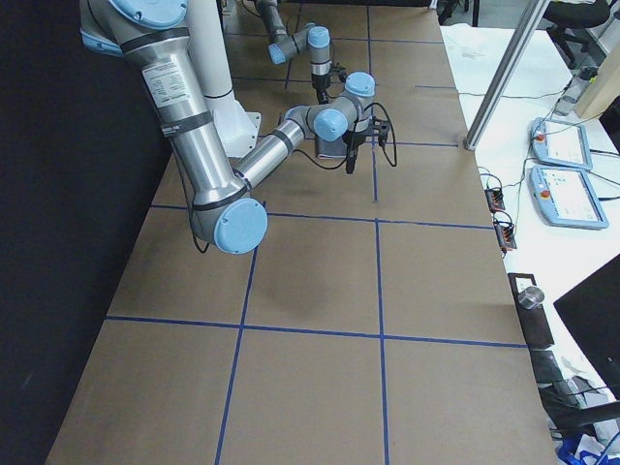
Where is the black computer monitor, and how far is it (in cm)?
(591, 309), 88.3 cm
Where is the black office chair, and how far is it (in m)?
(568, 22), 3.058 m
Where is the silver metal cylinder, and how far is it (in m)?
(532, 297), 1.093 m
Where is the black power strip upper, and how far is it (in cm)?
(494, 196), 138.0 cm
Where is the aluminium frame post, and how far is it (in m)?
(498, 93), 1.215 m
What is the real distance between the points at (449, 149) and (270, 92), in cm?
83.5
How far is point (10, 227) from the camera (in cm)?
77.2
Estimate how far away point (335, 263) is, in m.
1.144
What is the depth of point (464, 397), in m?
0.916
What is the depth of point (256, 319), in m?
1.037
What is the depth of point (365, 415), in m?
0.894
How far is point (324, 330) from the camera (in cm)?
101.7
